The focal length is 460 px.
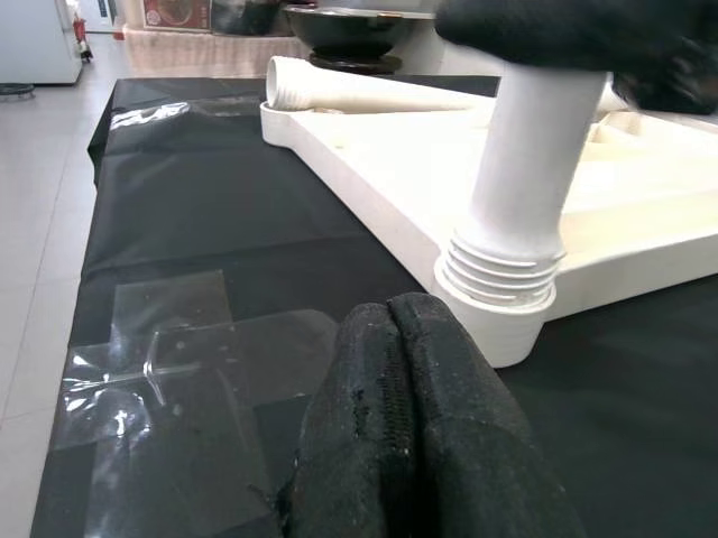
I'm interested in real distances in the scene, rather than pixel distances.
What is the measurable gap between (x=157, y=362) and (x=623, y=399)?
0.197 meters

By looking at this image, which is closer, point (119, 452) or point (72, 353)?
point (119, 452)

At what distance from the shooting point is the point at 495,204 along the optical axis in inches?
6.76

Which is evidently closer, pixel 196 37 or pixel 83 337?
pixel 83 337

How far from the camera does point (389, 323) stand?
82 millimetres

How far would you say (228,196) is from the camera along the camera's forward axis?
1.076ft

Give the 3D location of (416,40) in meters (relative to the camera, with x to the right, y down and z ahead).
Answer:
(0.120, -0.508, 1.022)

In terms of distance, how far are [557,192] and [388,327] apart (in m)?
0.114

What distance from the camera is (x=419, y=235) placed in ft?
0.796

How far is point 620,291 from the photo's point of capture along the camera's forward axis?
0.245 m

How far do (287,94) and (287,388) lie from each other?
0.295 meters

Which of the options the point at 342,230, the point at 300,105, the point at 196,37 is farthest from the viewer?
the point at 196,37

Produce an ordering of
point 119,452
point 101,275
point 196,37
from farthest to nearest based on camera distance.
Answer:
point 196,37 → point 101,275 → point 119,452

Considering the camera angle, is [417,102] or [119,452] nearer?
[119,452]

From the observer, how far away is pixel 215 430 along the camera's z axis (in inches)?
6.57

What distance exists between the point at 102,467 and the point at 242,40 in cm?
108.2

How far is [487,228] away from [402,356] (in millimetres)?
116

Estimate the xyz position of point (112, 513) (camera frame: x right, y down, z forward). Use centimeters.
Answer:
(-7.5, 7.4, 13.7)

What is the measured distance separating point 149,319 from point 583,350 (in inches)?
8.02

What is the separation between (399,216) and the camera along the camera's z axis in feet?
0.844

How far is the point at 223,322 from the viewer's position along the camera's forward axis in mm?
217

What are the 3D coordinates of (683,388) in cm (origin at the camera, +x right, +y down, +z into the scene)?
(14.3, 5.4, 20.4)

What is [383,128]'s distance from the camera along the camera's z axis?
0.425m
